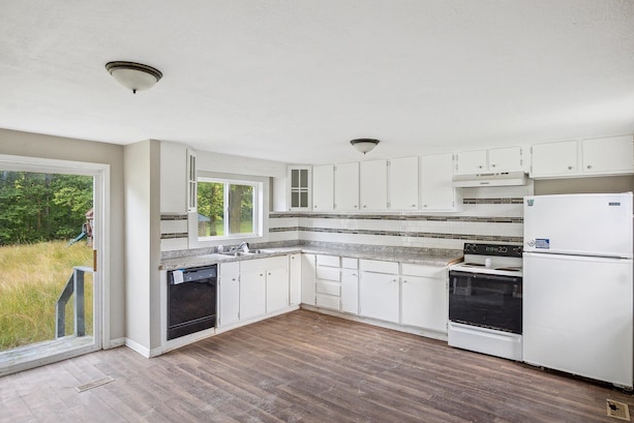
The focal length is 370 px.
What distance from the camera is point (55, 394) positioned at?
320 cm

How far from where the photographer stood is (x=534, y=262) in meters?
3.69

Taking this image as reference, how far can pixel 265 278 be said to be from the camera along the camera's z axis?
5189 millimetres

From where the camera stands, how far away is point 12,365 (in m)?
3.59

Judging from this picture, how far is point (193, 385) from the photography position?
334 centimetres

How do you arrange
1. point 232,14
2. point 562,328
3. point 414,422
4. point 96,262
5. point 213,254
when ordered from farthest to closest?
point 213,254 > point 96,262 > point 562,328 > point 414,422 > point 232,14

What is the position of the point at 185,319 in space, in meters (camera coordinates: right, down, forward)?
(-1.50, 1.23, 4.30)

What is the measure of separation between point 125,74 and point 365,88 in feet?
4.36

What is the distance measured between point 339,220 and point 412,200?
1.50m

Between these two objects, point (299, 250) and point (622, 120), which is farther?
point (299, 250)

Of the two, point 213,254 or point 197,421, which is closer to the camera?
point 197,421

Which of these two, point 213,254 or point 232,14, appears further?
point 213,254

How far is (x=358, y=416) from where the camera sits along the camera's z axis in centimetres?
283

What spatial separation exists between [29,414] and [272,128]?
118 inches

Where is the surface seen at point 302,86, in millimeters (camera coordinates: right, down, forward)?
(-88, -757, 2247)

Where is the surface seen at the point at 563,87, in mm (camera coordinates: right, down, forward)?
(1482, -748, 2218)

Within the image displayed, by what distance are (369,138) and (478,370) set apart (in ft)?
8.30

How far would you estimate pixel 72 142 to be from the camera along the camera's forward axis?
3940mm

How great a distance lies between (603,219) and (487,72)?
7.56 feet

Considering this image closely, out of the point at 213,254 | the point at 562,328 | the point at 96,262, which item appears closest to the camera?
the point at 562,328

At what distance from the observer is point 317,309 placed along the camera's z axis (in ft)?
18.6

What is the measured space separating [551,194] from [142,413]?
435cm

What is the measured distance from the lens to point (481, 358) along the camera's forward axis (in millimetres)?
3928
